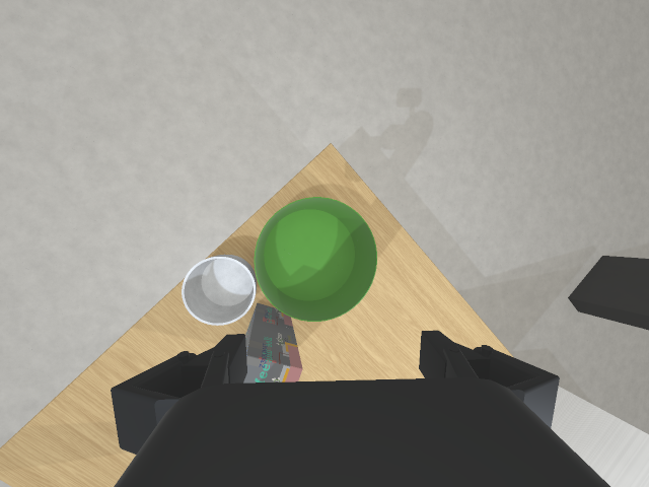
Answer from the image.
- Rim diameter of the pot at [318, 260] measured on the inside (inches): 9.1
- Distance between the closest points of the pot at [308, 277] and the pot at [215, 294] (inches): 0.2
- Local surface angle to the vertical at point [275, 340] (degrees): 0
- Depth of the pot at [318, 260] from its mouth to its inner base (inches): 3.7
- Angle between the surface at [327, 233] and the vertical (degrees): 90
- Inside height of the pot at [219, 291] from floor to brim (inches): 3.5
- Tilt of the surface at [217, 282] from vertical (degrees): 90
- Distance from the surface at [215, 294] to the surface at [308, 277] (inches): 7.8
